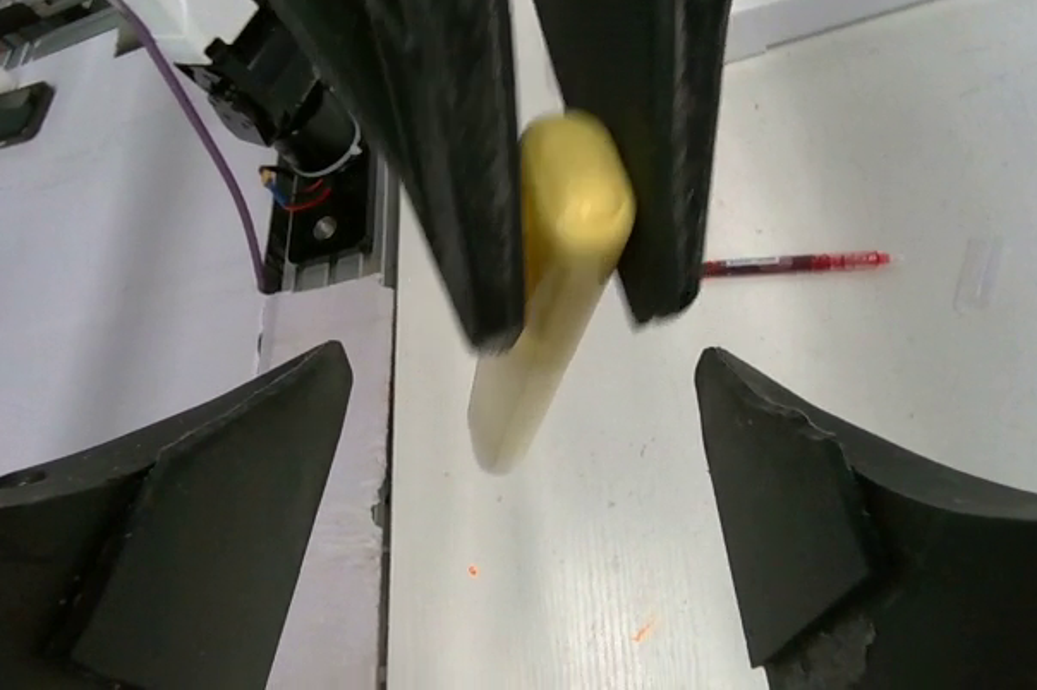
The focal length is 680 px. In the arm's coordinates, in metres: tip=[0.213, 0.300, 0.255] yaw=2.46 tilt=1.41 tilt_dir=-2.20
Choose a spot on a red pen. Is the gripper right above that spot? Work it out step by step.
Red pen: at (871, 260)
Spot straight below the gripper: (672, 537)
Gap right in the image ≈ 0.123 m
Gap up in the image ≈ 0.139 m
Image right, in the arm's axes = (cos(yaw), sin(yaw)) = (cos(2.46), sin(2.46)) = (-0.777, 0.630)
Image up, in the arm's axes = (-sin(yaw), cos(yaw)) = (-0.630, -0.777)
Move = gap right × image right + gap up × image up = 0.123 × (-0.777, 0.630) + 0.139 × (-0.630, -0.777) = (-0.183, -0.031) m
New position = tip + move = (0.213, 0.300) + (-0.183, -0.031) = (0.030, 0.269) m
Distance to move = √((-0.183)² + (-0.031)²) = 0.186 m
Lined up (within 0.02 m)? 0.186 ≥ 0.02, so no
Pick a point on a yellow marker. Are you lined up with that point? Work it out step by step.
Yellow marker: at (577, 196)
Spot straight below the gripper: (672, 537)
Gap right in the image ≈ 0.029 m, ignoring height (the point only appears left of the landing spot because of the viewpoint)
Gap up in the image ≈ -0.004 m
Image right, in the arm's axes = (cos(yaw), sin(yaw)) = (cos(2.46), sin(2.46)) = (-0.777, 0.630)
Image up, in the arm's axes = (-sin(yaw), cos(yaw)) = (-0.630, -0.777)
Move = gap right × image right + gap up × image up = 0.029 × (-0.777, 0.630) + (-0.004) × (-0.630, -0.777) = (-0.020, 0.021) m
New position = tip + move = (0.213, 0.300) + (-0.020, 0.021) = (0.193, 0.321) m
Distance to move = √((-0.020)² + 0.021²) = 0.029 m
Lined up (within 0.02 m)? 0.029 ≥ 0.02, so no
